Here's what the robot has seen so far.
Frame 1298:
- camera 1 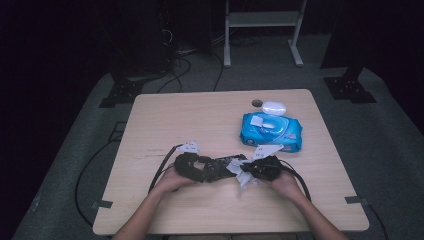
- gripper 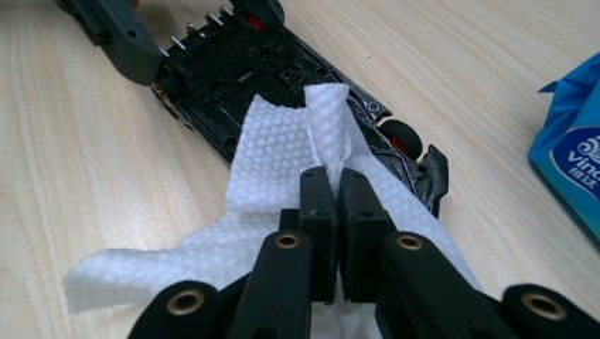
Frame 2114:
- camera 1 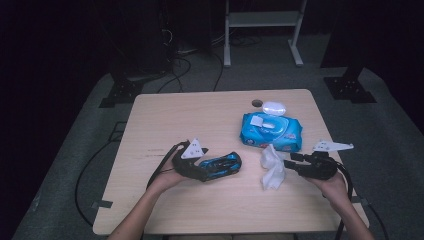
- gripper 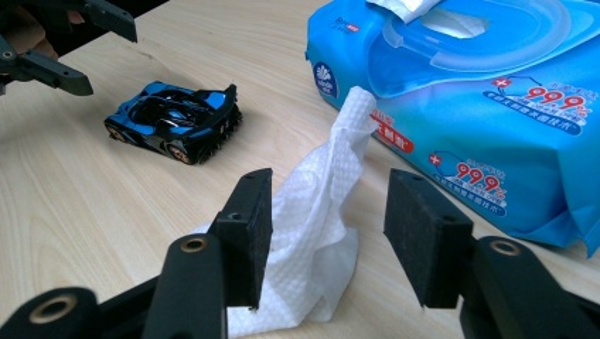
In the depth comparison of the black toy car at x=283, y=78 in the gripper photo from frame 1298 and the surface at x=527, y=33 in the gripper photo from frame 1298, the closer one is the black toy car at x=283, y=78 in the gripper photo from frame 1298.
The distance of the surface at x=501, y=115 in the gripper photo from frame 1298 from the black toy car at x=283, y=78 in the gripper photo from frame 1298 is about 5 inches.
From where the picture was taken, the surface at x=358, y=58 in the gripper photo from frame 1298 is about 8 inches away.
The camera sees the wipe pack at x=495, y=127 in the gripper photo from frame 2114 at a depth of 5 inches.
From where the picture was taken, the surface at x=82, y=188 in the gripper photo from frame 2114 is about 10 inches away.
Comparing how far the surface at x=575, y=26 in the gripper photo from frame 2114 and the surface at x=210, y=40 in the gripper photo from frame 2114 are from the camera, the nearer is the surface at x=575, y=26 in the gripper photo from frame 2114.
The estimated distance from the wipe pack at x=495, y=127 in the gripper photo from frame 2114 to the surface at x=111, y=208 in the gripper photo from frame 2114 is 10 inches.
